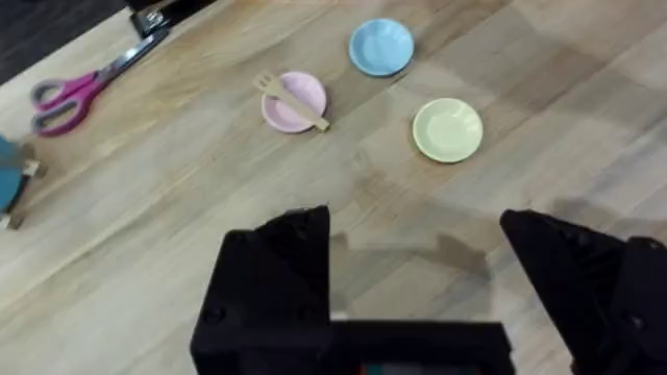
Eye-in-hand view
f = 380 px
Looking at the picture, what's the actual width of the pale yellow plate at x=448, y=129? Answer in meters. roughly 0.080 m
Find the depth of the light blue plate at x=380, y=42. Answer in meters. 0.483 m, roughly.
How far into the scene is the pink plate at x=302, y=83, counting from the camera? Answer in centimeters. Approximately 47.2 cm.
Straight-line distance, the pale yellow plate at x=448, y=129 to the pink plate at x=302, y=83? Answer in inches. Close to 7.3 in.
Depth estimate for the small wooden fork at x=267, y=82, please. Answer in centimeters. It's roughly 47.3 cm from the lens.
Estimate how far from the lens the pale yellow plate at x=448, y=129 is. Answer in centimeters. It's 44.8 cm away.
